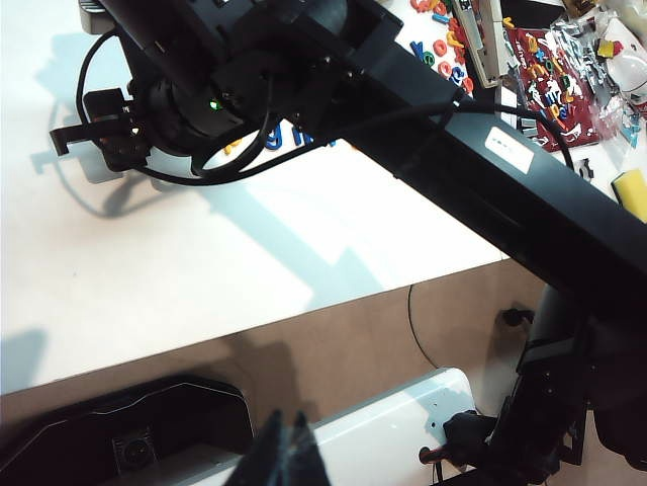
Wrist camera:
Q1. Please report the distance between the lens and point 295,71.
A1. 22.3 cm

Q2. Figure out the depth difference between point 558,51 and the closer point 318,230
A2. 34.2 cm

Q3. Is point 460,176 less than 50 cm away from where the picture was taken?
A3. yes

Q4. How far off is point 287,362 from whoever took this picture?
A4. 133.6 cm

Q5. Let me know the depth of point 335,176.
A5. 55.6 cm

Q6. How far off is point 310,345 from whoever took this picture?
A6. 138.5 cm

